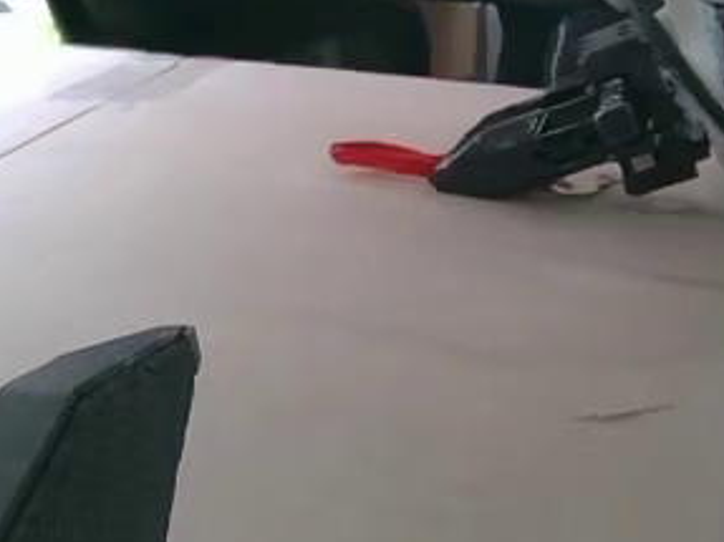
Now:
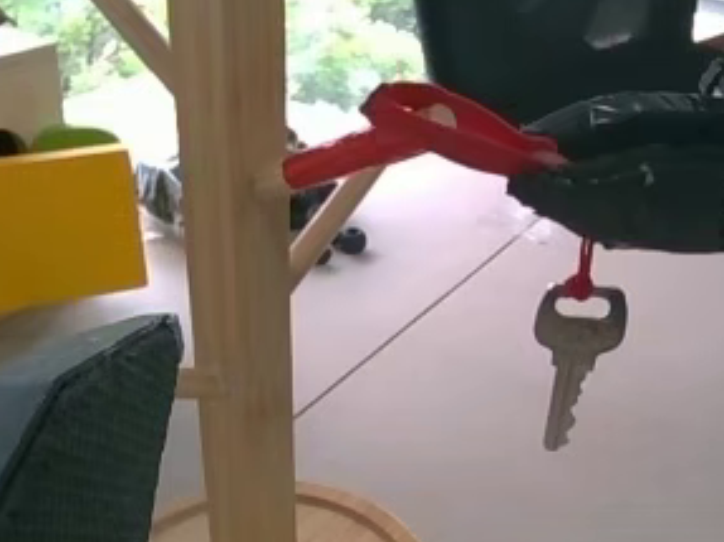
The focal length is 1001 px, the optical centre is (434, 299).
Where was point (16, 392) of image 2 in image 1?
on the gripper
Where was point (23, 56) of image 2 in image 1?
out of view
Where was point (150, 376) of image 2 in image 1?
on the gripper
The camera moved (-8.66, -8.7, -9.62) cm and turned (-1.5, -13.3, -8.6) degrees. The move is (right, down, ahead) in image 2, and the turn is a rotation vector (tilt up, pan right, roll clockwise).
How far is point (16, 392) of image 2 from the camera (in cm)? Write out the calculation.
Same point in image 1: it moves with the camera, so can't triangulate
Depth by eye: about 7.7 cm
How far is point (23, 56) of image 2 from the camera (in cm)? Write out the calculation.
Same point in image 1: out of view, so can't triangulate
Depth by eye: about 46.5 cm
